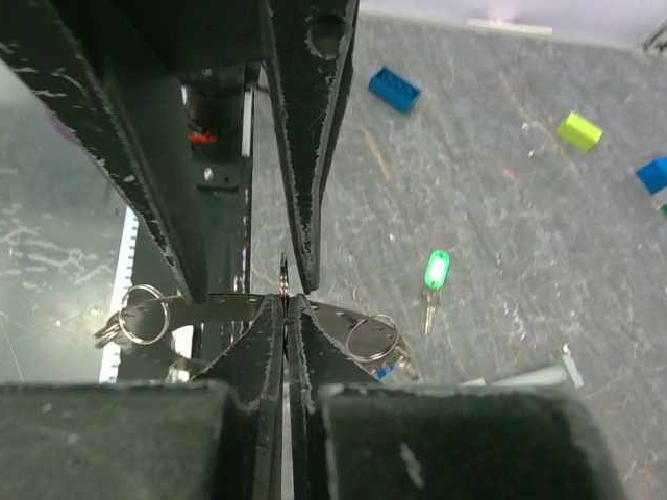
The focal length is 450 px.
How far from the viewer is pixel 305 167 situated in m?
0.113

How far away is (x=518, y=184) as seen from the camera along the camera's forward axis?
60.6 cm

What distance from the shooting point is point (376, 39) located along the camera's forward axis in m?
0.661

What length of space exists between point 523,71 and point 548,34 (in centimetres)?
12.9

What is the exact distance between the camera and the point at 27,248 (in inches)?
16.28

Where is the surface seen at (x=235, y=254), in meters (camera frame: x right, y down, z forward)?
(-0.105, 0.005, 0.468)

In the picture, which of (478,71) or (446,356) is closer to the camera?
(446,356)

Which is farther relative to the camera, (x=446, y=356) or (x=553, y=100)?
(x=553, y=100)

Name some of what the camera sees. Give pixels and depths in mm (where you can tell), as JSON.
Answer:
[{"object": "keyring", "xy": [283, 273]}, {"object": "silver keys", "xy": [105, 333]}, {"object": "bench", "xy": [529, 198], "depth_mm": 600}]

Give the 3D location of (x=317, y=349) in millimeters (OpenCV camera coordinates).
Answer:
(-4, 21, 96)

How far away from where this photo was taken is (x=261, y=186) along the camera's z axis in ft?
1.678

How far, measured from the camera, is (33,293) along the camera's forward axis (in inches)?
15.70

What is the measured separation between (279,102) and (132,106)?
0.120ft

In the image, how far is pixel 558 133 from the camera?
2.177 ft

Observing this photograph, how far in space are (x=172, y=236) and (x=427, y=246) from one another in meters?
0.436

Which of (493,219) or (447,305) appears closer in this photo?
(447,305)

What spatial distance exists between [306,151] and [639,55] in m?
0.903

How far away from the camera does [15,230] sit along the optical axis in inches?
16.46
